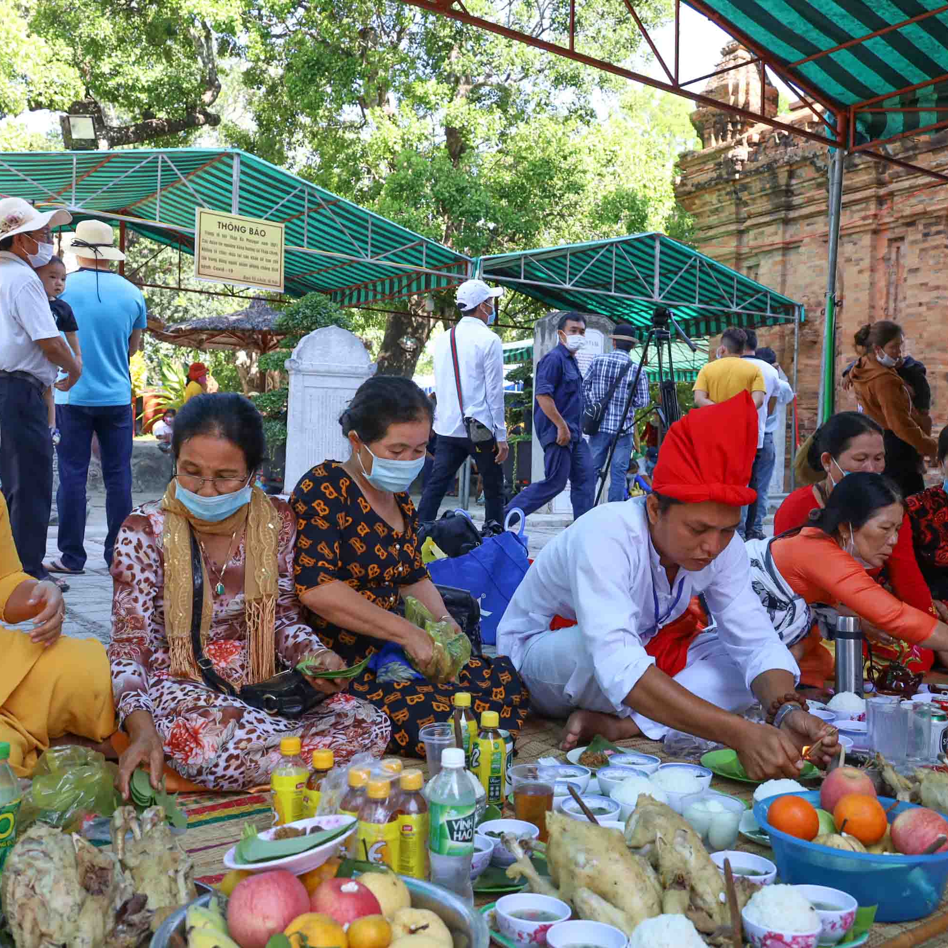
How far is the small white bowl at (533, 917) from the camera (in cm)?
174.5
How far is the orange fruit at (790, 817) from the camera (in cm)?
200.2
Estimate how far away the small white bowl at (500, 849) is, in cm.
212.5
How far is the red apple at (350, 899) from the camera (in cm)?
151.8
